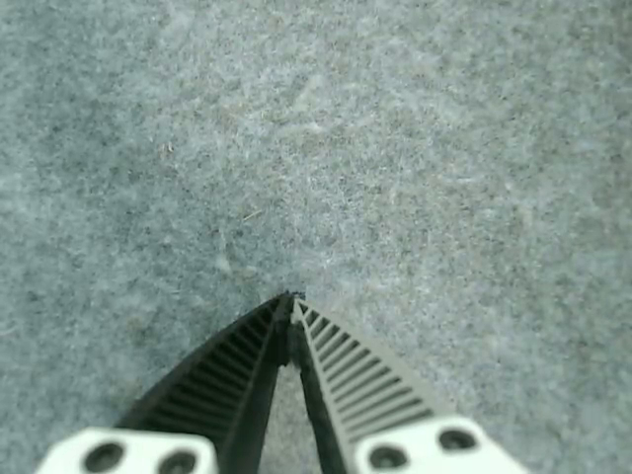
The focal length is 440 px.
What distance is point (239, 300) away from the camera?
13.5 cm

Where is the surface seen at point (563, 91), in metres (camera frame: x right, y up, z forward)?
(0.078, 0.046, 0.142)

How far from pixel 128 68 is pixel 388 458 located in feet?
0.45

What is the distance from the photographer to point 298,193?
13.9 cm

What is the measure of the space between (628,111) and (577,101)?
0.02m

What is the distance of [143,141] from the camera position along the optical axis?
0.14 metres

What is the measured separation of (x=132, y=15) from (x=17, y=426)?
133 mm

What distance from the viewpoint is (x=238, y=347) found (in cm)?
10.5

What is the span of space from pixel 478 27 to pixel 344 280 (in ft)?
0.30

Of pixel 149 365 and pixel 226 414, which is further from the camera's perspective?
pixel 149 365

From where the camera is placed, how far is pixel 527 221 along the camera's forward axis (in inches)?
5.41

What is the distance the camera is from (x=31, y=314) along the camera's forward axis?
0.445ft

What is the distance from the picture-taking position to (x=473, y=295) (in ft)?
0.44

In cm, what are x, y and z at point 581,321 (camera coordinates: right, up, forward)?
(7.9, -2.6, 13.4)

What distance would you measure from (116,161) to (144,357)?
0.06 m

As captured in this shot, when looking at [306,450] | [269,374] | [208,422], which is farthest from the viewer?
[306,450]

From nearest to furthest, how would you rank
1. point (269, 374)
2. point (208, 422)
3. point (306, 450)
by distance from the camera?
point (208, 422), point (269, 374), point (306, 450)

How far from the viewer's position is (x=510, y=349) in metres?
0.13

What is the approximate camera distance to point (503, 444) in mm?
130

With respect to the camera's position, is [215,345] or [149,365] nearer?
[215,345]

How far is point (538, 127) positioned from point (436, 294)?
0.06 metres

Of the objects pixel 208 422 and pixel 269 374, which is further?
pixel 269 374

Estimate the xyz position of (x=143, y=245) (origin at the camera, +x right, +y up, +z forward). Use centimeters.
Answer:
(-5.3, -0.3, 13.8)
